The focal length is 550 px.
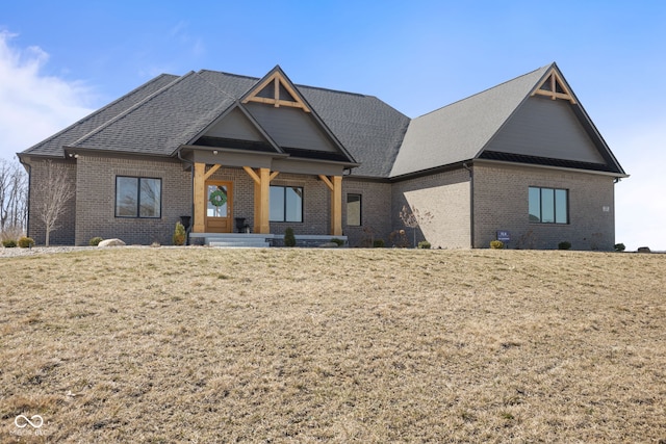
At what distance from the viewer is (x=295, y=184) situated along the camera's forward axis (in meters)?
23.5

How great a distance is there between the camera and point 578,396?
7.29 meters

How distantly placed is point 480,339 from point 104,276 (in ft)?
25.2

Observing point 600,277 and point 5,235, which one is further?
point 5,235

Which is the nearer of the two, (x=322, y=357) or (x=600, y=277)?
(x=322, y=357)

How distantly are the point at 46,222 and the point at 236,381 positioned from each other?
14562 millimetres

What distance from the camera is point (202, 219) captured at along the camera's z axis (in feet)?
63.9

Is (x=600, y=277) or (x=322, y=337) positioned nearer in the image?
(x=322, y=337)

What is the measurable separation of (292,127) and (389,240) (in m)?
6.90

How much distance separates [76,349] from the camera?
7.53 metres

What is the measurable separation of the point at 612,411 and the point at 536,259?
33.6 ft

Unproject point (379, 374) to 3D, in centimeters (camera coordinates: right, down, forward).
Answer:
(62, 204, 732)

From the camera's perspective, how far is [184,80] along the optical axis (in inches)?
966

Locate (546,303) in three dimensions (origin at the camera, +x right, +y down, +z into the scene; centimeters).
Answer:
(447, 169, 1146)

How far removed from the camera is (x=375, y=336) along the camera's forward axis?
8.55 m

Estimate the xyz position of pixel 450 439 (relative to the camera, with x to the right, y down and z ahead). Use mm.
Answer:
(1300, 2415, 6094)

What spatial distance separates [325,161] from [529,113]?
9.10 meters

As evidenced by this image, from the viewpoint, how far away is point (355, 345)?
8141 mm

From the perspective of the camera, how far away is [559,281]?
44.9 ft

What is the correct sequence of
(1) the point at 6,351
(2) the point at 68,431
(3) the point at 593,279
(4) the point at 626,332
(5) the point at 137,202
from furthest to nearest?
(5) the point at 137,202 → (3) the point at 593,279 → (4) the point at 626,332 → (1) the point at 6,351 → (2) the point at 68,431

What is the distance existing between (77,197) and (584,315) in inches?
650

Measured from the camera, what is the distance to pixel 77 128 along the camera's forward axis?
21062 mm

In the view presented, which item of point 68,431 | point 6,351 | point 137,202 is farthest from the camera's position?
point 137,202
